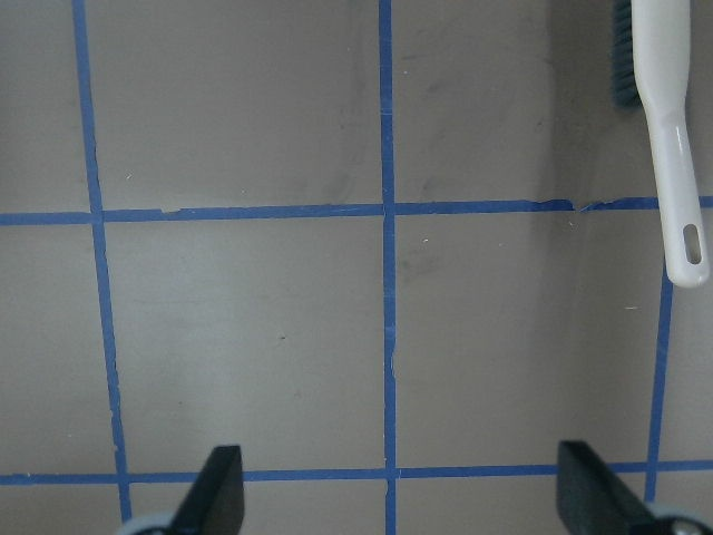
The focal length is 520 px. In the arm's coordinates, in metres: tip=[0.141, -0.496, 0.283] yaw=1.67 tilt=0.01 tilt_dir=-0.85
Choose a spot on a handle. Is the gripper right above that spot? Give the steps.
Handle: at (680, 205)
Going straight down, the gripper lands at: (377, 301)
Error right in the picture ~ 0.210 m
Error up in the picture ~ 0.079 m
Picture right, in the arm's axes = (cos(yaw), sin(yaw)) = (cos(1.67), sin(1.67)) = (-0.099, 0.995)
Picture up, in the arm's axes = (-sin(yaw), cos(yaw)) = (-0.995, -0.099)
Move = error right * picture right + error up * picture up = 0.210 * (-0.099, 0.995) + 0.079 * (-0.995, -0.099) = (-0.099, 0.201) m
Goal = tip + move = (0.141, -0.496) + (-0.099, 0.201) = (0.042, -0.295) m
Length of the move = sqrt((-0.099)**2 + 0.201**2) = 0.224 m
Lined up (within 0.02 m)? 0.224 >= 0.02, so no
